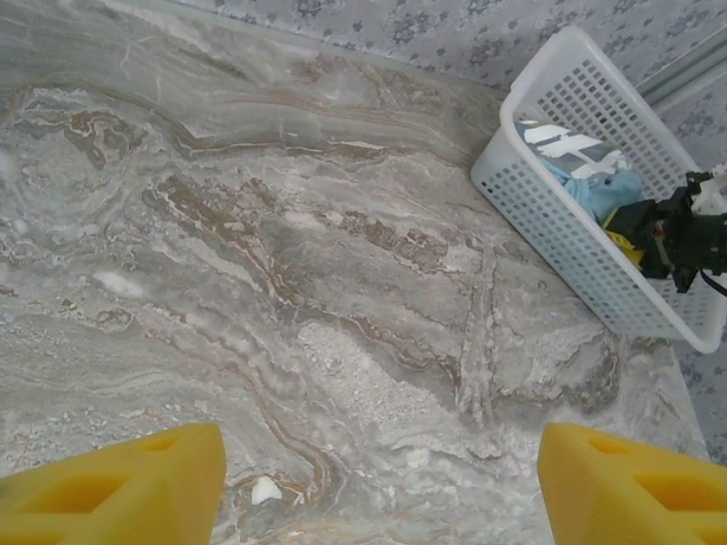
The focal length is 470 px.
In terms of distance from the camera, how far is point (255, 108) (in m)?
0.429

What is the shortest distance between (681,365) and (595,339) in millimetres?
182

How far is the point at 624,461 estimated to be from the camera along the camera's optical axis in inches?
2.80

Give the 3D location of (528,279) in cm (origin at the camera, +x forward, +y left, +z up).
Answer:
(52.9, -19.1, -0.8)

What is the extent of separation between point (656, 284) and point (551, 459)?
606mm

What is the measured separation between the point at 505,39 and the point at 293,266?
397 millimetres

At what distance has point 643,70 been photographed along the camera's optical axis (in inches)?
25.98

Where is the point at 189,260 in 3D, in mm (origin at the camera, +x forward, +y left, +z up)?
(357, 133, 9)

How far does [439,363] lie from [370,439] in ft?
0.327

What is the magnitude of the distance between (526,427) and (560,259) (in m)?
0.192

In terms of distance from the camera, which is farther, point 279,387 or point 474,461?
point 474,461

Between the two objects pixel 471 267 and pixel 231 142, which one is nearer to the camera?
pixel 231 142

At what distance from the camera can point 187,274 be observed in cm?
35.2

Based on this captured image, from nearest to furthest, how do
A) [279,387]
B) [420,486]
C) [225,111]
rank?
[279,387] < [420,486] < [225,111]

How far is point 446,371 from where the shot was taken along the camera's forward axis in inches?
17.11

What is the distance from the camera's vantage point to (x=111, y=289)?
325mm

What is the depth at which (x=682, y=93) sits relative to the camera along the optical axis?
2.207ft

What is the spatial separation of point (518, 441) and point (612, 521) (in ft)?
1.382

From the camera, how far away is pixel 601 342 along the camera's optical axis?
55.5 centimetres

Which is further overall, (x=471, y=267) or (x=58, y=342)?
(x=471, y=267)

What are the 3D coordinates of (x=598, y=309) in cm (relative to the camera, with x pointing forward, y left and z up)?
(54.5, -28.2, -4.4)

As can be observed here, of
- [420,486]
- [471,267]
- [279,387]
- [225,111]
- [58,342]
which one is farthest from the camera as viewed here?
[471,267]

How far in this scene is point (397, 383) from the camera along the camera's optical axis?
406mm
